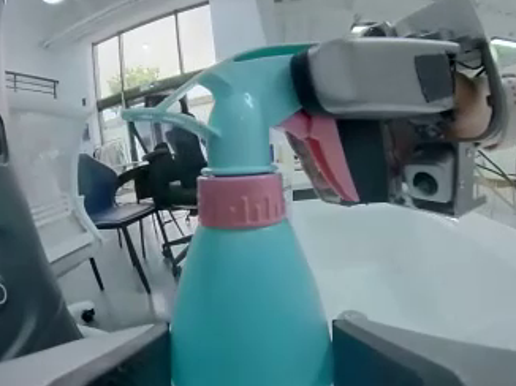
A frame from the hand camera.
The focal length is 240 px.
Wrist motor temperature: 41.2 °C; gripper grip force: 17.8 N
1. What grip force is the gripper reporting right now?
17.8 N
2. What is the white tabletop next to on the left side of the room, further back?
Some dark chairs
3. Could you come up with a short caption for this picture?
Robot gripper with a spray bottle
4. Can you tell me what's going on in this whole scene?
A teal spray bottle with a pink collar stands upright between the gripper's jaws, close to the camera. Another mechanical device, mostly grey and black, reaches in from the right near the bottle's top. Behind them is a bright room with a white surface, several chairs and large windows.
5. Let me know the length of the pink collar at (241, 203). (Unit: cm) Return JSON.
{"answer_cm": 3.5}
